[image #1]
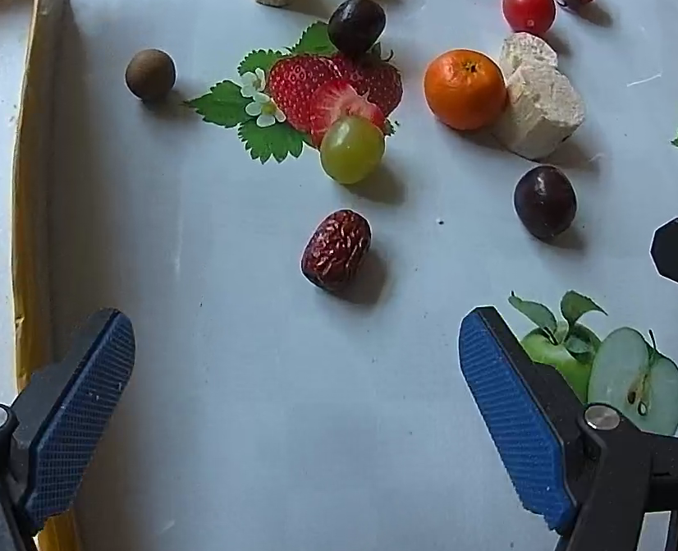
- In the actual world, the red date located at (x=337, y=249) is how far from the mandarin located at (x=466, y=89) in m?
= 0.087
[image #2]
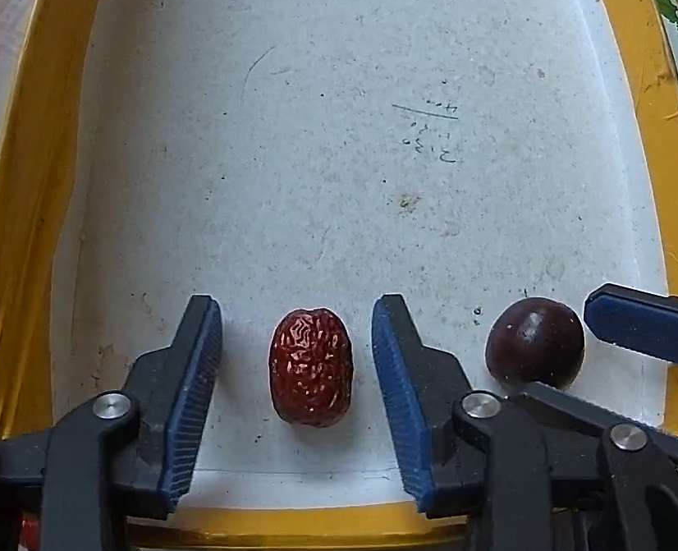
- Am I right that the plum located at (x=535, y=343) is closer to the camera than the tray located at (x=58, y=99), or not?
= no
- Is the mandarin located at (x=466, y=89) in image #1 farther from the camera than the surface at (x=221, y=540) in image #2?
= yes
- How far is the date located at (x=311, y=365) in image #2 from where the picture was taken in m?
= 0.117
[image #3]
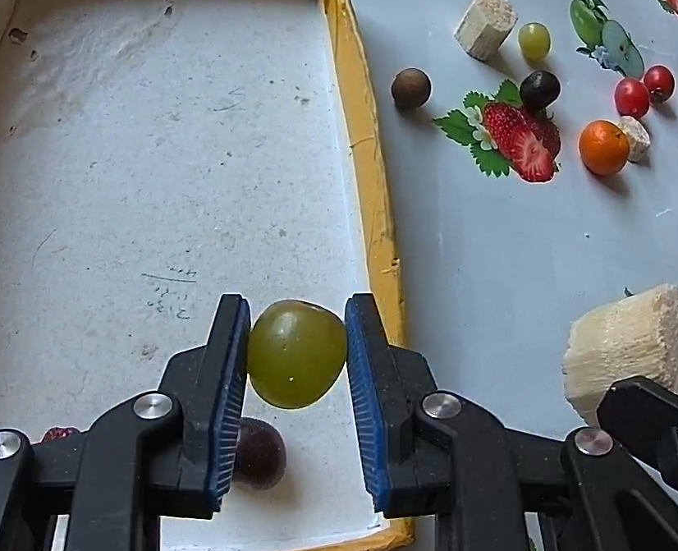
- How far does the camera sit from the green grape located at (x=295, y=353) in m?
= 0.116
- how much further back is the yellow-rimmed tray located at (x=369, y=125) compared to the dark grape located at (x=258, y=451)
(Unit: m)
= 0.037
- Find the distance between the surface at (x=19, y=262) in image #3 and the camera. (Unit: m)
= 0.177
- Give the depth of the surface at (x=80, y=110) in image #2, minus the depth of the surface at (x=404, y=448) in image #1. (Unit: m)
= -0.052
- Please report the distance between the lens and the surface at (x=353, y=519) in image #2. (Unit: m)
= 0.095
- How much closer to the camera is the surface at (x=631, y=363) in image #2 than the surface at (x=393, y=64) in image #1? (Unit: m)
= 0.067
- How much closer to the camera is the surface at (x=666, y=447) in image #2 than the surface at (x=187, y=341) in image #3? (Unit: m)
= 0.106
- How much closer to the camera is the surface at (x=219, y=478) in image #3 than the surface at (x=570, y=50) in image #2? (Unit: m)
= 0.093
